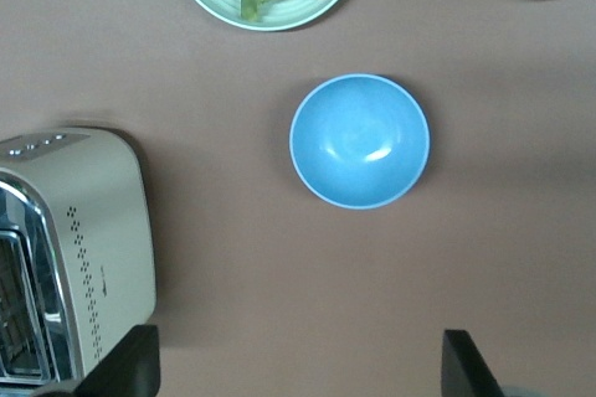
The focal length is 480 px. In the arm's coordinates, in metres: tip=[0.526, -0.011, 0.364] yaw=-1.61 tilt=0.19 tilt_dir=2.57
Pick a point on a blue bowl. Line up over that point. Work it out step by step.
Blue bowl: at (359, 134)
Where the gripper would land: (355, 147)
Gap right in the picture: about 0.005 m
Gap up in the picture: about 0.014 m
Picture right, in the arm's axes = (cos(yaw), sin(yaw)) = (cos(-1.61), sin(-1.61)) = (-0.039, -0.999)
Picture up, in the arm's axes = (-sin(yaw), cos(yaw)) = (0.999, -0.039)
Move = gap right * picture right + gap up * picture up = 0.005 * (-0.039, -0.999) + 0.014 * (0.999, -0.039) = (0.014, -0.006) m
Target = tip + move = (0.526, -0.011) + (0.014, -0.006) = (0.540, -0.017) m
Length of the move = sqrt(0.014^2 + (-0.006)^2) = 0.015 m
Already lined up (within 0.02 m)? 0.015 < 0.02, so yes
